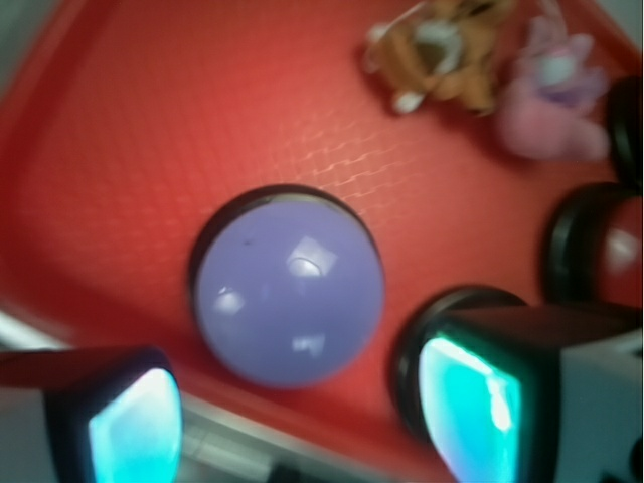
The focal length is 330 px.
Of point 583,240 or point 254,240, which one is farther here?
point 583,240

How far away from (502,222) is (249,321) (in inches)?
5.40

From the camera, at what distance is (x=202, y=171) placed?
14.4 centimetres

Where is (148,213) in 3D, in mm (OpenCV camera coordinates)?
(-68, -14, 141)

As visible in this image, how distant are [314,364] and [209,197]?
82 millimetres

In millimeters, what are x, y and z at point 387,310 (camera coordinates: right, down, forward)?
(39, 31, 159)

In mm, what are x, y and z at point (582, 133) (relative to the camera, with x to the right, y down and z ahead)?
(125, -51, 139)

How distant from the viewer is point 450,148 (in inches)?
6.37

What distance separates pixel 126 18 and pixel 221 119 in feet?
0.20

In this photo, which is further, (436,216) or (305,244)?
(436,216)

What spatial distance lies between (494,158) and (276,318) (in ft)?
0.45

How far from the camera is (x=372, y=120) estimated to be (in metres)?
0.15

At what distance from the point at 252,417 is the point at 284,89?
0.482ft

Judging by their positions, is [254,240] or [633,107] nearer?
[254,240]

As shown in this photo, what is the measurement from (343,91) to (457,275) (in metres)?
0.10

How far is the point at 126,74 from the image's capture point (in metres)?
0.14

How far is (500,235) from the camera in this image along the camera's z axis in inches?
6.59

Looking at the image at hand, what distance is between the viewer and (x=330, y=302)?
0.395 ft

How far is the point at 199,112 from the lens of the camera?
14.3cm

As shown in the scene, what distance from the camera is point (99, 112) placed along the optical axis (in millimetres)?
136

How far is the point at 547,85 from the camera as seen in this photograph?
0.14 m
